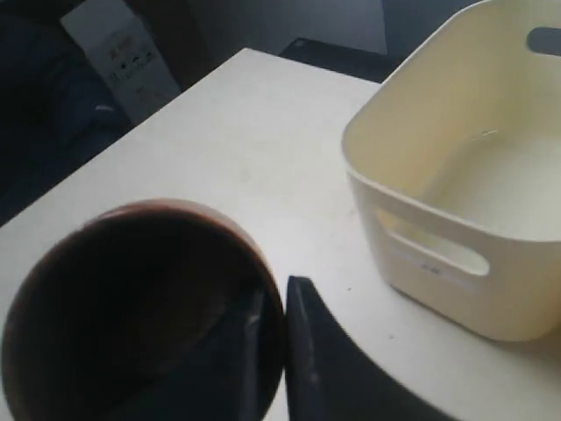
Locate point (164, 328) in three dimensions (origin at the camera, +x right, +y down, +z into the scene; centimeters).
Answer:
(-3.7, 4.4, 14.0)

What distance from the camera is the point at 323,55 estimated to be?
42.90 inches

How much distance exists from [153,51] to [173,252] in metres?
1.517

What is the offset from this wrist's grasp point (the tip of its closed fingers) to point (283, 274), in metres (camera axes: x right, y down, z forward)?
(0.005, 0.050, 0.308)

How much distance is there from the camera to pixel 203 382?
69 millimetres

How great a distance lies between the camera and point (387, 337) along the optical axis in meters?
0.356

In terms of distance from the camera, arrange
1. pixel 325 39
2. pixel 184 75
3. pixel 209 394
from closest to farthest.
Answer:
pixel 209 394 < pixel 325 39 < pixel 184 75

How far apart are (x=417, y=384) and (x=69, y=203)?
51.1 centimetres

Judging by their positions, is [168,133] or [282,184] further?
[168,133]

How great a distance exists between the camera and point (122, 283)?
5.27 inches

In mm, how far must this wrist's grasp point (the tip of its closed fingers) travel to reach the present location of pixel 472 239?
169

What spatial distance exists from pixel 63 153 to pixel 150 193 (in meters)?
0.330

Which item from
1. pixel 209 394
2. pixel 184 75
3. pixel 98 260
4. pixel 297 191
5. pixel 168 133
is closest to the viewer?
pixel 209 394

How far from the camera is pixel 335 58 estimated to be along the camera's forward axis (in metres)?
1.064

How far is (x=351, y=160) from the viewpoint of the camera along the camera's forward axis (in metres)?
0.329

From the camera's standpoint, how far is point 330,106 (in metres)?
0.598

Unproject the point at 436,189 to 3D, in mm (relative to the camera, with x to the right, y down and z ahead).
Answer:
(159, -3, 438)

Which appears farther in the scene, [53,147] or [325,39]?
[325,39]

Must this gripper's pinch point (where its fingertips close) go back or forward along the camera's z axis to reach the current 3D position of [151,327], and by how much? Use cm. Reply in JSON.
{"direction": "forward", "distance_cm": 1.9}

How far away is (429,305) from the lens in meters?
0.360

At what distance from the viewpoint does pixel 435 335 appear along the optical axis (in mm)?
347

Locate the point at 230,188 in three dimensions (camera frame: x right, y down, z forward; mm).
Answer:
(-62, -5, 540)

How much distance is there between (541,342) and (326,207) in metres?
0.228

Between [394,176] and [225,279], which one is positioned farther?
[394,176]

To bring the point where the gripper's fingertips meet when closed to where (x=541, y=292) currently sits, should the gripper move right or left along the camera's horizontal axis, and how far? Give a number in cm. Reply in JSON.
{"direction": "right", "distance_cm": 15.7}

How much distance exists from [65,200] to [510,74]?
583 mm
